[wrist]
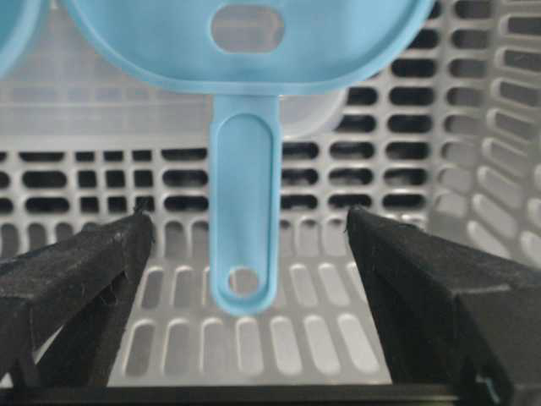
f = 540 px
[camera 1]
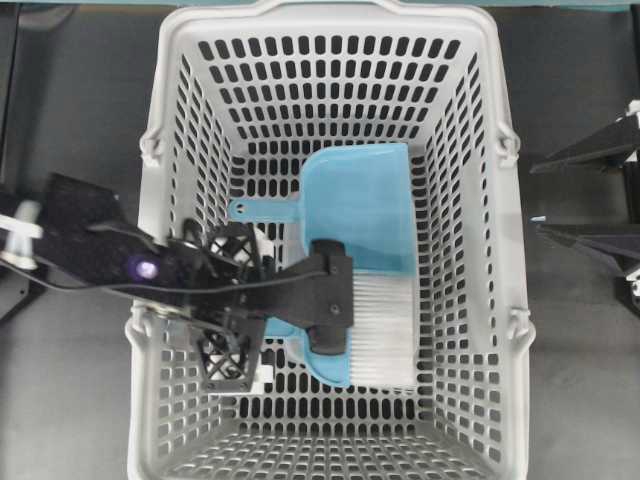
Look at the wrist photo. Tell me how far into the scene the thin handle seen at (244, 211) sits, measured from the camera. approx. 19.6 centimetres
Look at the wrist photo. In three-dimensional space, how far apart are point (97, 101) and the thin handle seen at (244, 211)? approx. 6.5 centimetres
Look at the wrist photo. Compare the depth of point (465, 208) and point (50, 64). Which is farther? point (465, 208)
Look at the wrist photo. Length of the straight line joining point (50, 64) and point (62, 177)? approx. 10.0 centimetres
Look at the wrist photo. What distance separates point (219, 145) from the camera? approx. 18.9 centimetres
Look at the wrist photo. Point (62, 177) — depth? approx. 27.6 centimetres
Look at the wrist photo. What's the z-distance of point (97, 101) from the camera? approx. 19.1 centimetres
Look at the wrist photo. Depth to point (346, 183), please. approx. 28.4 centimetres
